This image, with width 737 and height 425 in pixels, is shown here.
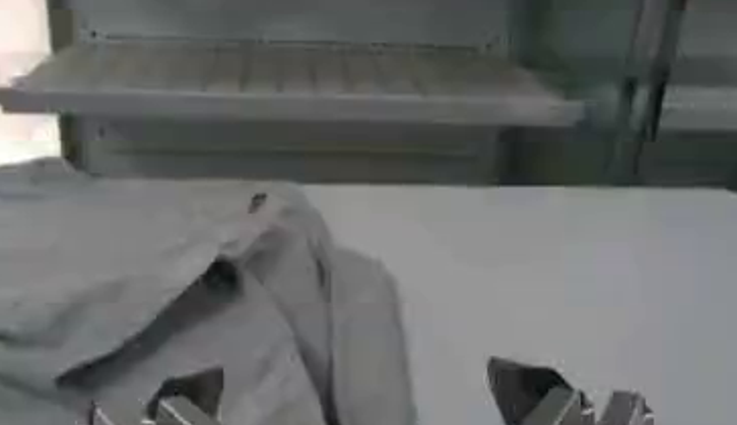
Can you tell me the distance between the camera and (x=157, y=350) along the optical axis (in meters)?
0.310

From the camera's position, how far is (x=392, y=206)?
49.3 cm

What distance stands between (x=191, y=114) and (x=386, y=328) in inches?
29.73

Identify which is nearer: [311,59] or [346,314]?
[346,314]

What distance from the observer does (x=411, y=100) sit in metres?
1.041

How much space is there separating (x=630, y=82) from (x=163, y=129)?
894mm

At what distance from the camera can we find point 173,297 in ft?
1.147

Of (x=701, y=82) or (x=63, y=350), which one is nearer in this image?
(x=63, y=350)

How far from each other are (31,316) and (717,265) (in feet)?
1.326

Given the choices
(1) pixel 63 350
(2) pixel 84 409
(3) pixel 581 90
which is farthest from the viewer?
(3) pixel 581 90

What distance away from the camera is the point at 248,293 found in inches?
14.19

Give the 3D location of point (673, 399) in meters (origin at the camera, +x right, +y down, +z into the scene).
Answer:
(0.137, 0.084, 0.303)

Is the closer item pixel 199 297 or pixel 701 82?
pixel 199 297

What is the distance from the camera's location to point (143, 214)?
0.452m

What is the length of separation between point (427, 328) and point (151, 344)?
137 mm

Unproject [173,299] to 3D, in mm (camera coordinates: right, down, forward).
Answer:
(-102, 46, 348)

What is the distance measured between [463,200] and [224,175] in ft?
3.261

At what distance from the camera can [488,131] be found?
1.449 m

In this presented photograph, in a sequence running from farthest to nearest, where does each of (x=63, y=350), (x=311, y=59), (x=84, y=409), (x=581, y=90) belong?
(x=311, y=59) > (x=581, y=90) > (x=63, y=350) > (x=84, y=409)

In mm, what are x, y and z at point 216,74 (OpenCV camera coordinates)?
(-256, -230, 1126)

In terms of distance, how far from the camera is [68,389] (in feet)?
0.923

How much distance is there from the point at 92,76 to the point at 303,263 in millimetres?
825

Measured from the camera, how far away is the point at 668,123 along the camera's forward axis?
3.552 feet
